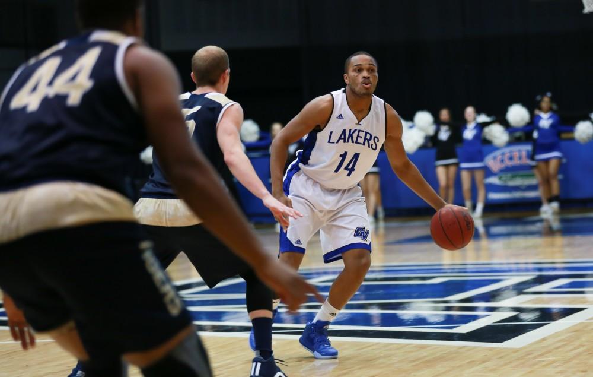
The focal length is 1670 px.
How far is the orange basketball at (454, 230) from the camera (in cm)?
1035.9
